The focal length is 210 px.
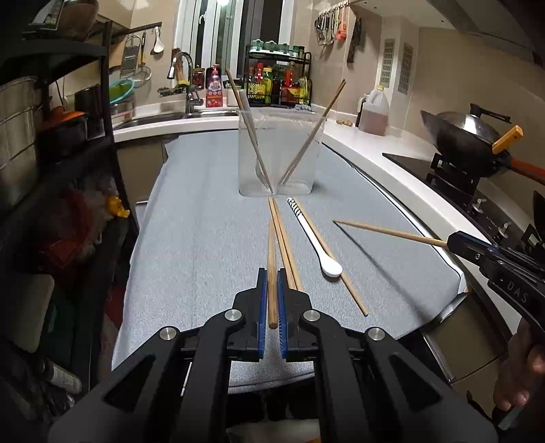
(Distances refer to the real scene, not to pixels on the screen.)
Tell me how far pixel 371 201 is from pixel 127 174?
91.5 centimetres

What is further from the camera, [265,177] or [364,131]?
[364,131]

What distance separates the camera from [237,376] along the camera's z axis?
0.458ft

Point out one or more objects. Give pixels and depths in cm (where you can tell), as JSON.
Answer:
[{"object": "sink faucet", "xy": [190, 81], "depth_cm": 93.1}, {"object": "wooden chopstick", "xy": [271, 244]}, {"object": "black shelf", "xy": [97, 149]}, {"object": "grey mat", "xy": [205, 239], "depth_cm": 27.6}, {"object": "clear square container", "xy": [280, 154]}]

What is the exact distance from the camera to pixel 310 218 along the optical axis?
0.34 m

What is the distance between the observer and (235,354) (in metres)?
0.06

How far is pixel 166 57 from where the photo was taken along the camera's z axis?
85.7cm

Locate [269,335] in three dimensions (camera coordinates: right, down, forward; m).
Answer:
(-0.003, 0.107, 0.176)

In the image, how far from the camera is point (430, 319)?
7.29 inches

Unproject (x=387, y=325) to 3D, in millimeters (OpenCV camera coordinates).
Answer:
(127, 115, 186)

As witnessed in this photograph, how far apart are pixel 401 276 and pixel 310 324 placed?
0.24m

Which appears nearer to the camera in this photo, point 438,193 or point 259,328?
point 259,328

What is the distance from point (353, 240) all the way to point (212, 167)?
1.143 feet

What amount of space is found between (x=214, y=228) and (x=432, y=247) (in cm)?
37.4

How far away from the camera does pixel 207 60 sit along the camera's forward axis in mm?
1035

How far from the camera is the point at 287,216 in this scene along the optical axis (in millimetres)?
335

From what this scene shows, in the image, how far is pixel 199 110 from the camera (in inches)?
41.44

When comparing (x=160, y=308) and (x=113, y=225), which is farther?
(x=113, y=225)
